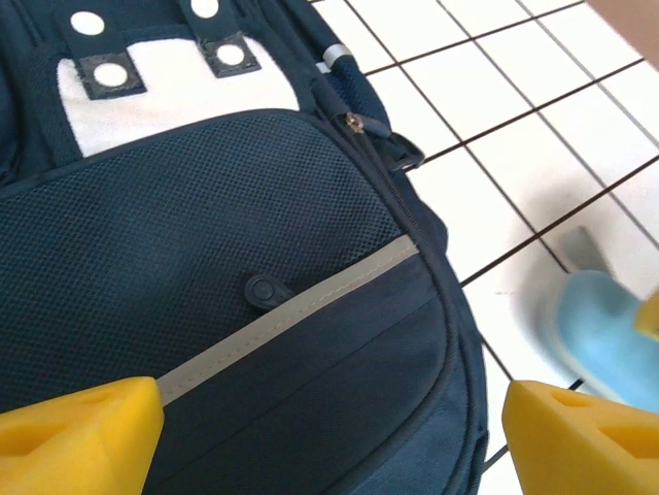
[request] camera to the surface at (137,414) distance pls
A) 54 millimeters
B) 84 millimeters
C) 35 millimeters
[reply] B
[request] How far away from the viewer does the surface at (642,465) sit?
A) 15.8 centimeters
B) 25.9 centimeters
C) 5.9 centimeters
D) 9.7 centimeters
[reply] C
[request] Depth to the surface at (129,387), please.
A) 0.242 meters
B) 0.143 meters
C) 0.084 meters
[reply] C
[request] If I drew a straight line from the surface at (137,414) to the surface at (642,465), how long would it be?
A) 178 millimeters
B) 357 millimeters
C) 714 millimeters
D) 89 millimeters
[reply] D
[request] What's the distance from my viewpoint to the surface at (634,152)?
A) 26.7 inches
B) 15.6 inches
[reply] B
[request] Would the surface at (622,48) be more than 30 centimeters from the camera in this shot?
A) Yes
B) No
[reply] A
